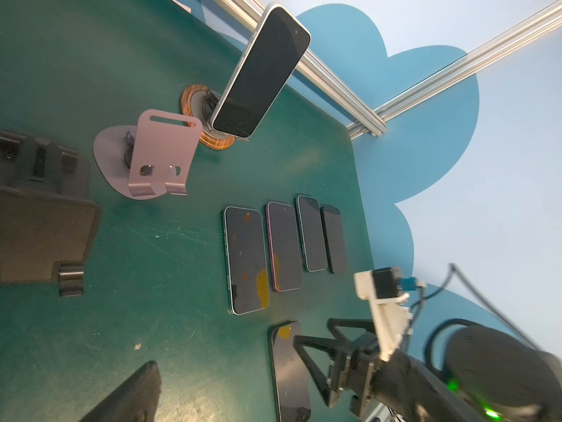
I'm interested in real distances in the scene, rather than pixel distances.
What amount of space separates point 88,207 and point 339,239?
1.624ft

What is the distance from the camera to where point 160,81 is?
33.3cm

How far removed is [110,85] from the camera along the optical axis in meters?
0.284

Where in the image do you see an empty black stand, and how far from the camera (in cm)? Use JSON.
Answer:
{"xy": [19, 234], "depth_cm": 14.5}

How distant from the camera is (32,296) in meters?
0.187

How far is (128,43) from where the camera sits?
1.032 ft

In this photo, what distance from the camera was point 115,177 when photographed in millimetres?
254

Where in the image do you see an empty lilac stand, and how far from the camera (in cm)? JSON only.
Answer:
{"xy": [161, 153], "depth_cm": 22.8}

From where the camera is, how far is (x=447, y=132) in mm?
630

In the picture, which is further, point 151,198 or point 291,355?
point 291,355

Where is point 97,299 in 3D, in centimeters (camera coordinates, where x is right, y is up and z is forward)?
(-17.5, -7.9, 21.7)

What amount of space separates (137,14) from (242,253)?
13.03 inches

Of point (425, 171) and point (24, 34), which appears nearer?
point (24, 34)

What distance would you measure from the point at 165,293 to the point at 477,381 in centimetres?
29.9

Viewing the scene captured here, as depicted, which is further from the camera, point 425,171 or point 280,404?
point 425,171

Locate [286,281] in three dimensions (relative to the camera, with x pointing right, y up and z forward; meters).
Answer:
(0.008, -0.116, 0.399)

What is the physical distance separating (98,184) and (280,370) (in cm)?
32.9

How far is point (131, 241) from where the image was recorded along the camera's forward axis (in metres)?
0.252

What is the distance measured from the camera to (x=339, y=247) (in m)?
0.560

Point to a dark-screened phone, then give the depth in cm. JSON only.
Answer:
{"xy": [262, 73], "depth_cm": 28.1}

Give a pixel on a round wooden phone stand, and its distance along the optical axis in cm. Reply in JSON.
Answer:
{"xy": [191, 96], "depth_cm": 34.6}
